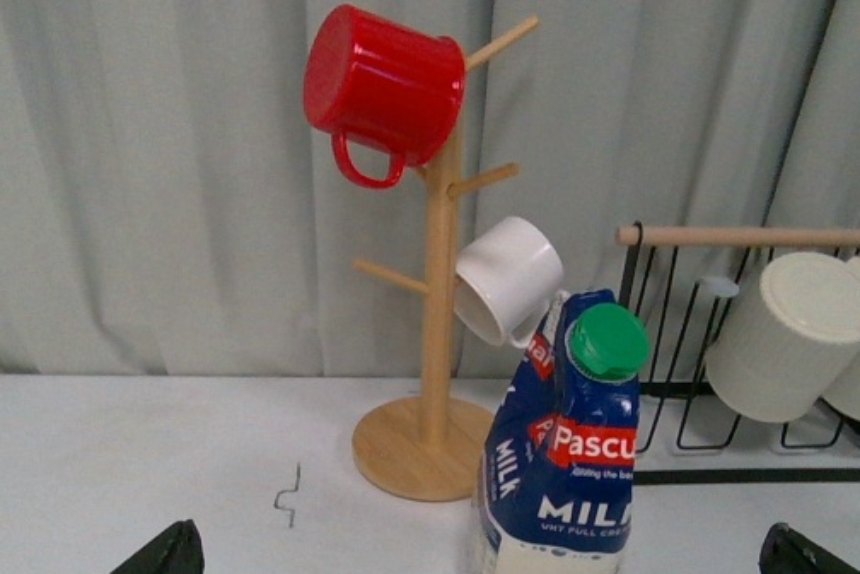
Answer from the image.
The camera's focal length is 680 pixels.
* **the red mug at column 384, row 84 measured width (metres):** 0.089
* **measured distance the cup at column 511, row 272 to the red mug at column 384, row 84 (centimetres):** 15.9
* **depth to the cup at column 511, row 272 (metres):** 0.464
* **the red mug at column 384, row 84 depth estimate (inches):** 13.9
